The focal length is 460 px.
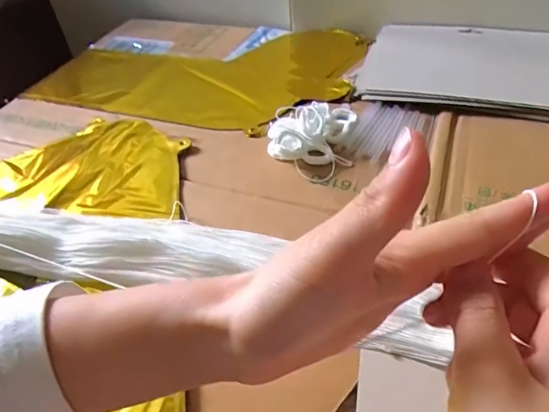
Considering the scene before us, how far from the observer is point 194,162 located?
0.419 m

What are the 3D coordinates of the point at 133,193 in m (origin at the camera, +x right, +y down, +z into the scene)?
(-0.121, -0.011, 0.391)

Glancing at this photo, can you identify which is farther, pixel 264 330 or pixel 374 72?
pixel 374 72

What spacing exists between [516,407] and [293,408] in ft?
0.506

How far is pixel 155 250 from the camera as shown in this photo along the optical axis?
1.011 feet

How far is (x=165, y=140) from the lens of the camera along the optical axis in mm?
434

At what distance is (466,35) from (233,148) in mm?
324

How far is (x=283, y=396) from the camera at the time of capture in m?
0.256

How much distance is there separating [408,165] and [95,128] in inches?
16.20

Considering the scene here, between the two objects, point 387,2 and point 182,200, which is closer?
point 182,200

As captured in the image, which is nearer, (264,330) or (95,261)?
(264,330)

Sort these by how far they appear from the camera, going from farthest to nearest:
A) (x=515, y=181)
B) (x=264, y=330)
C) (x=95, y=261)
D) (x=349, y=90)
(x=349, y=90) > (x=515, y=181) > (x=95, y=261) > (x=264, y=330)

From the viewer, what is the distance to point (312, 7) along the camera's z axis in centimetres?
66.4

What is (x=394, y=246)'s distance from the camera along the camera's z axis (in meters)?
0.148

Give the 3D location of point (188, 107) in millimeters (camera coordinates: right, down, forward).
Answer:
(-95, -109, 502)

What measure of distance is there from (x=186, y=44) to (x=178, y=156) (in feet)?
0.905

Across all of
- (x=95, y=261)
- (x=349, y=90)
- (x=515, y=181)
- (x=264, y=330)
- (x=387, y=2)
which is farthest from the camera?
(x=387, y=2)

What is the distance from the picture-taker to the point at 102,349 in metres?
0.153

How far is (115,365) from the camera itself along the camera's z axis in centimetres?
15.7

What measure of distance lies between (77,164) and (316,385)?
11.57 inches

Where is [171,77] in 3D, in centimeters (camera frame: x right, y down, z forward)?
(-12.3, -15.3, 54.5)

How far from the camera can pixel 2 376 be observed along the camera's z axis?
0.152 m

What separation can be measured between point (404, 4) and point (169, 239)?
1.773 feet
